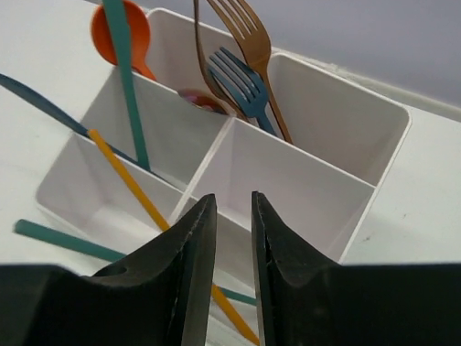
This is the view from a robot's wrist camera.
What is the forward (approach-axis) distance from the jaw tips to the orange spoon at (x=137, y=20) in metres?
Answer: Roughly 0.147m.
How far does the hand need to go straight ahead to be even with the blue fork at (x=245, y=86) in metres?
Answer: Roughly 0.095m.
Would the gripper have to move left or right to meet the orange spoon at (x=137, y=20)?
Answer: Left.
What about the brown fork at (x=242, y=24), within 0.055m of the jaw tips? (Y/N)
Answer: N.
